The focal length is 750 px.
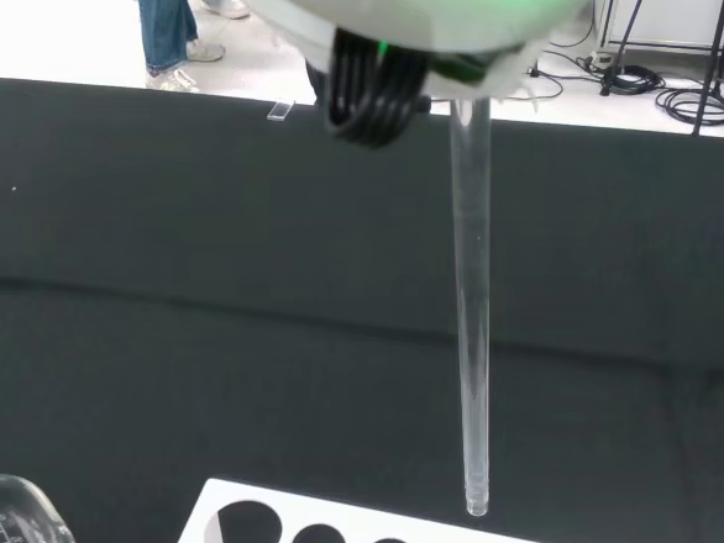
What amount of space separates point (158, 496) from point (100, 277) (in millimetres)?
212

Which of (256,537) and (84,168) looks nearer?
(256,537)

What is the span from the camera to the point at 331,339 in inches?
20.34

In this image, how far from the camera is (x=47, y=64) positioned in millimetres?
2428

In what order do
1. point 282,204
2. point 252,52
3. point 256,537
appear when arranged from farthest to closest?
1. point 252,52
2. point 282,204
3. point 256,537

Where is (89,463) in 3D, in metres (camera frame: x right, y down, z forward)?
(-0.156, 0.110, 0.433)

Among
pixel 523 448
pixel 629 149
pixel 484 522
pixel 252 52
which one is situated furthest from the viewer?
pixel 252 52

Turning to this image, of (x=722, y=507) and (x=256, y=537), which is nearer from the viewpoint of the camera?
(x=256, y=537)

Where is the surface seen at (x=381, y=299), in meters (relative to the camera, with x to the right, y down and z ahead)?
(0.014, 0.020, 0.551)

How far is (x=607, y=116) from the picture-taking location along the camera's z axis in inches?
100.67

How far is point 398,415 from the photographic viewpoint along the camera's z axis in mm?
464

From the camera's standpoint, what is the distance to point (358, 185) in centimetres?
67.6

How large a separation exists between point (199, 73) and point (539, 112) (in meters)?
1.190

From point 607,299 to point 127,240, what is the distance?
373mm

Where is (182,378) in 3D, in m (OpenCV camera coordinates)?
(-0.116, 0.069, 0.487)

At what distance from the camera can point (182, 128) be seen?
29.86 inches

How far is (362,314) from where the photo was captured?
538 millimetres

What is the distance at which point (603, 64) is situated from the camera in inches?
113.02

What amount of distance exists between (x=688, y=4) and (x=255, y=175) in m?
2.488

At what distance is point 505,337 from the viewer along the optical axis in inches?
20.48

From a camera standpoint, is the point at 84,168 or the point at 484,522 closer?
the point at 484,522

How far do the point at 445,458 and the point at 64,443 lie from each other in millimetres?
223

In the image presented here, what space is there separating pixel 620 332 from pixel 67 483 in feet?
1.202
